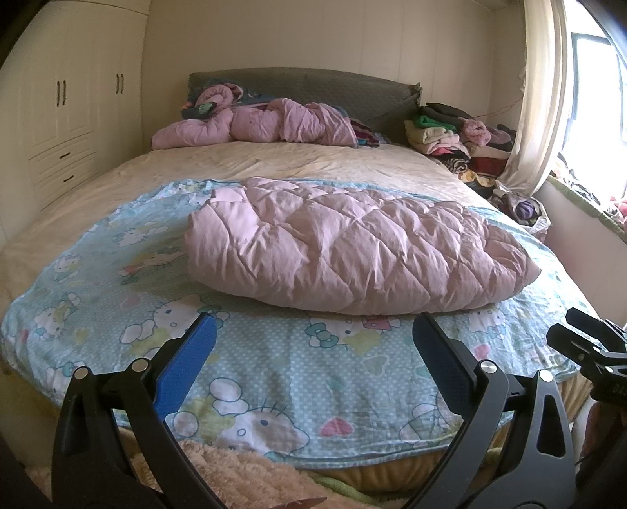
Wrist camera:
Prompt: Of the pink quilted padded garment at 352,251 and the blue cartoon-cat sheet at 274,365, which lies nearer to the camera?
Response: Of the pink quilted padded garment at 352,251 and the blue cartoon-cat sheet at 274,365, the shallower in depth is the blue cartoon-cat sheet.

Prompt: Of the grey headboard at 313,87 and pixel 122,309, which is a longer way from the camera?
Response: Of the grey headboard at 313,87 and pixel 122,309, the one with the larger depth is the grey headboard at 313,87.

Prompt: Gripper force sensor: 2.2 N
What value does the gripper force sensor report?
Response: The gripper force sensor reports 2.2 N.

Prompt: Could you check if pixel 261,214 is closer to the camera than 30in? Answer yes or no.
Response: yes

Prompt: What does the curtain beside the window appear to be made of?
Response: The curtain appears to be made of fabric.

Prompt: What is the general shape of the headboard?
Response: The headboard is broadly rectangular and wider than it is tall.

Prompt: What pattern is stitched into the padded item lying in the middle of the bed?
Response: Diamond-shaped quilting

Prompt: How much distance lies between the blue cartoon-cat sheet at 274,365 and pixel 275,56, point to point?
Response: The segment joining the blue cartoon-cat sheet at 274,365 and pixel 275,56 has a length of 94.1in.

